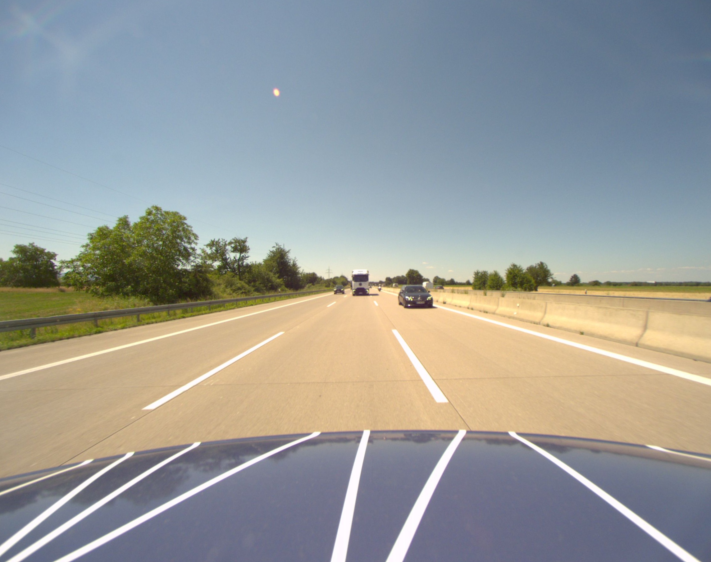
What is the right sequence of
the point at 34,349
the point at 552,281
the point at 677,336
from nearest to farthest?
the point at 677,336
the point at 34,349
the point at 552,281

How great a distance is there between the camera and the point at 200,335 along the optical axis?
1025 centimetres

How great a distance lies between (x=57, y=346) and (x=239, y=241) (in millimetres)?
42215

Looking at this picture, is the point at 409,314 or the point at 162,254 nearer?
the point at 409,314

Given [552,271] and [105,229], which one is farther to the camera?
[552,271]

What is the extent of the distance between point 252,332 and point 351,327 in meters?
3.63

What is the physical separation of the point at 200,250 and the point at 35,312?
1716cm

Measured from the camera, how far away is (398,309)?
1802 centimetres

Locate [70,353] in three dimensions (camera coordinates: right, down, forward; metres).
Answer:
(-7.67, 1.98, 7.95)

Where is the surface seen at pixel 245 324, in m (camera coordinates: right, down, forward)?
(-4.93, 1.99, 12.96)

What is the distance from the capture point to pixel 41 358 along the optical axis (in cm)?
748

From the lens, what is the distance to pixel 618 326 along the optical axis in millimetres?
6687

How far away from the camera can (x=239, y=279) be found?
53.1 m

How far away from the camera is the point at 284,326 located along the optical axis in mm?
11888

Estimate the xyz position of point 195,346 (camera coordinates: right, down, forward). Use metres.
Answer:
(-4.55, 1.90, 8.25)

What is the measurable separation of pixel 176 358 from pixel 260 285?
45.6 m

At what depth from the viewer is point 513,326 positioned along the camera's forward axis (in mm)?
10228

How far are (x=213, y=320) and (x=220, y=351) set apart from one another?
828cm

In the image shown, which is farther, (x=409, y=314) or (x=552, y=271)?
(x=552, y=271)

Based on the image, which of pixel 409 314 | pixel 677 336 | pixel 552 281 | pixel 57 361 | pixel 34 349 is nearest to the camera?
pixel 677 336

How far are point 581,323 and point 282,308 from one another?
1850 centimetres

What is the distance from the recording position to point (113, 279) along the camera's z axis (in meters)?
27.8

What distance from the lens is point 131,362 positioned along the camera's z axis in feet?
21.9
